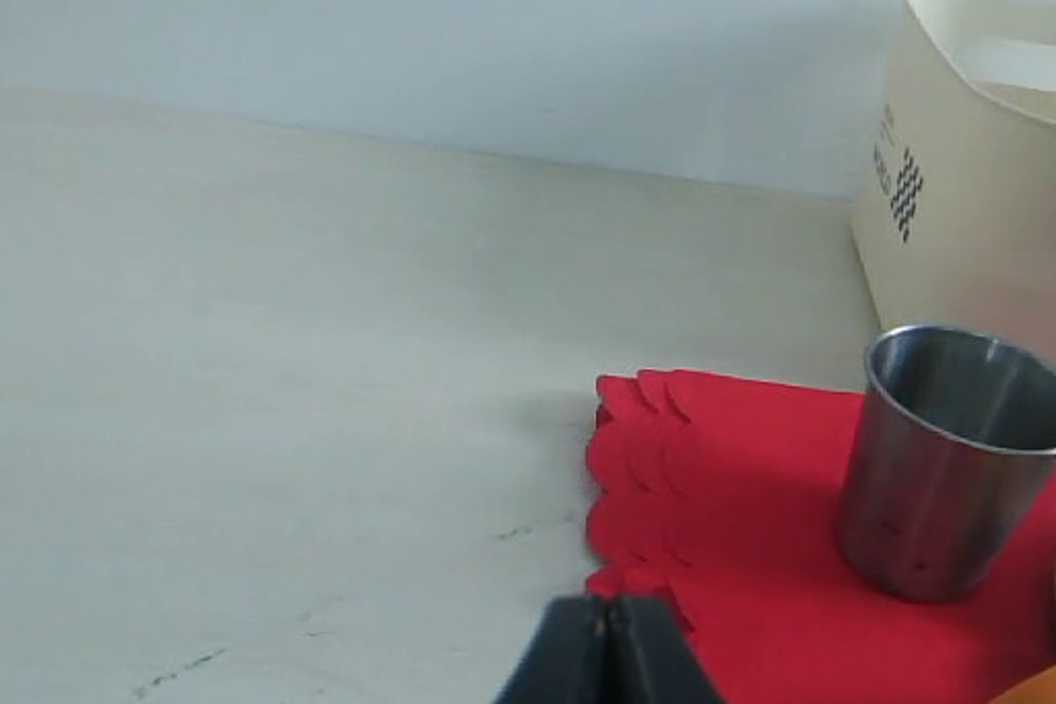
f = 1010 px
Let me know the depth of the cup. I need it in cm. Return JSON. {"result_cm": 31.7}
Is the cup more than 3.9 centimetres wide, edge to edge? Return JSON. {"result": true}
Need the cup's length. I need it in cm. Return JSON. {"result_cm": 9.7}
